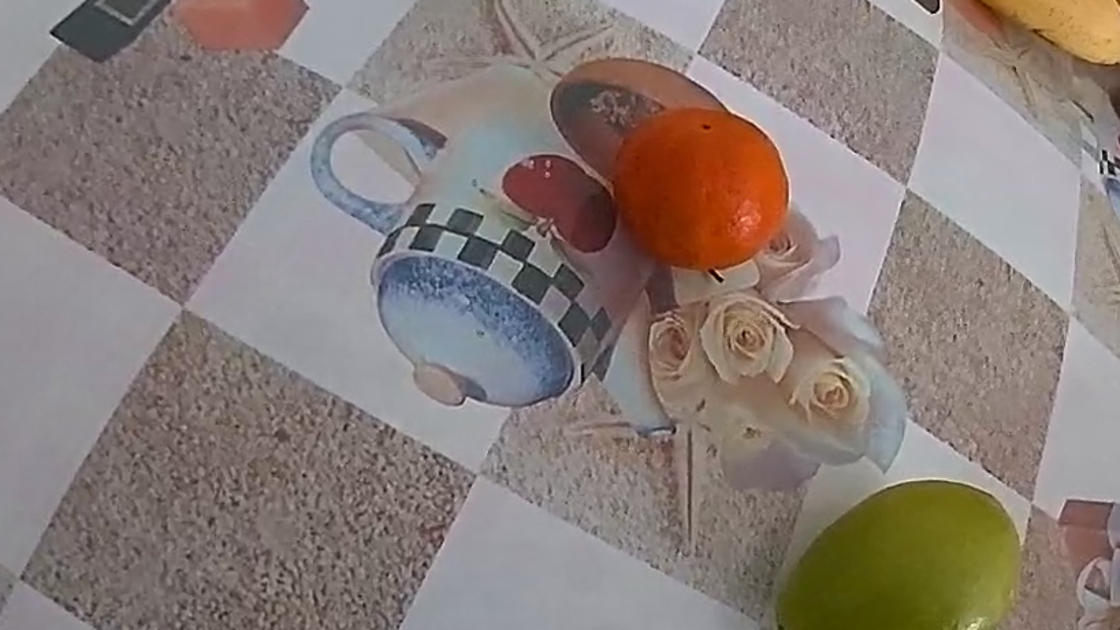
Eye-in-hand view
Operator: To grasp the orange at (698, 182), what opening width is needed? A rough figure will do.
Robot: around 4 cm
Operator: What's the depth of the green fruit at (925, 565) in this frame? A rough figure will do.
Robot: around 14 cm
